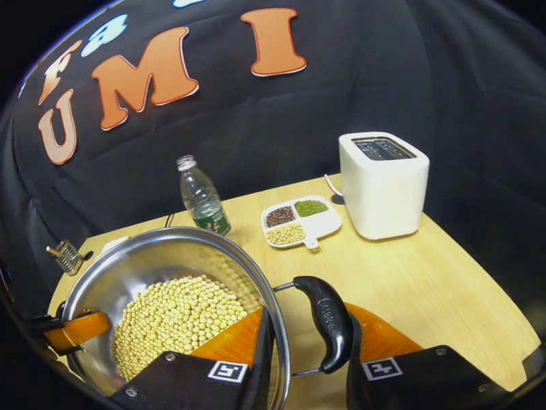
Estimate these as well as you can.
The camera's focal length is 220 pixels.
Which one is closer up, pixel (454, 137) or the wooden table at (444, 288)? The wooden table at (444, 288) sits closer.
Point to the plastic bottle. (203, 199)
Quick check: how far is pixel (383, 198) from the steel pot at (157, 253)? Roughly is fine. ~13 in
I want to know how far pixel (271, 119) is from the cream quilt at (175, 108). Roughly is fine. The camera can't see the cream quilt from here.
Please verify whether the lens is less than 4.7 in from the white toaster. No
